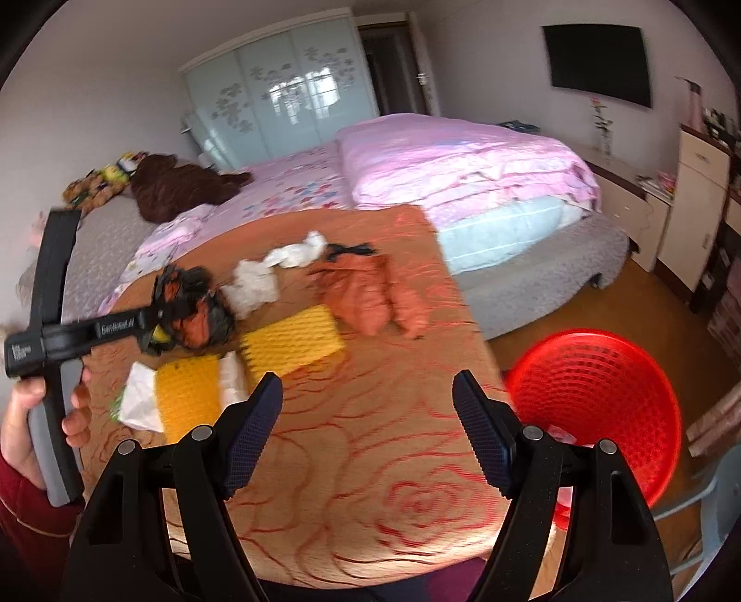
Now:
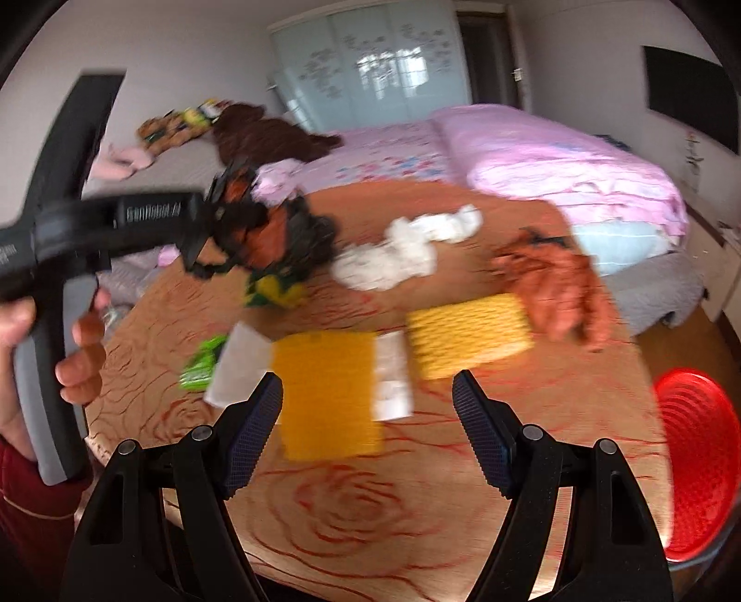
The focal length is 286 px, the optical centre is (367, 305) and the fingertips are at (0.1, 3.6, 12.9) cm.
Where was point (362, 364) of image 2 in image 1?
[207, 379]
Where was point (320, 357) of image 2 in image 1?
[181, 378]
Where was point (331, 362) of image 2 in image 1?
[187, 380]
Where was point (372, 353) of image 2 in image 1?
[216, 370]
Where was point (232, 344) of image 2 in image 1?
[132, 378]
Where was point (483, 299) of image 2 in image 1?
[298, 313]
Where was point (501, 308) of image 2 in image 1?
[313, 318]
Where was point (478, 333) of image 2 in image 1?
[291, 342]
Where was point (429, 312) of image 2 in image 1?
[256, 332]
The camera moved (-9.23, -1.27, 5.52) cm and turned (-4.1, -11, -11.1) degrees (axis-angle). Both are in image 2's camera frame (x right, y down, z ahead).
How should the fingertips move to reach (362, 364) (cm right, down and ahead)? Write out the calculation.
In image 1: (207, 379)
Lens distortion: too large to triangulate
Depth: about 16.5 cm
Right of the camera = (x - centre x) * depth / focal length = (362 - 367) * 16.5 / 286 = -0.3 cm
Down from the camera = (y - centre y) * depth / focal length = (364 - 305) * 16.5 / 286 = 3.4 cm
Offset = (right, down, depth) - fingertips = (-0.3, 3.4, 16.5) - (0.1, 3.6, 12.9) = (-0.4, -0.2, 3.6) cm
Between the fingers? no
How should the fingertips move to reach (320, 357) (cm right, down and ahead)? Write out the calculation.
In image 1: (181, 378)
Lens distortion: too large to triangulate
Depth: about 16.5 cm
Right of the camera = (x - centre x) * depth / focal length = (320 - 367) * 16.5 / 286 = -2.7 cm
Down from the camera = (y - centre y) * depth / focal length = (357 - 305) * 16.5 / 286 = 3.0 cm
Offset = (right, down, depth) - fingertips = (-2.7, 3.0, 16.5) - (0.1, 3.6, 12.9) = (-2.8, -0.6, 3.6) cm
Between the fingers? no
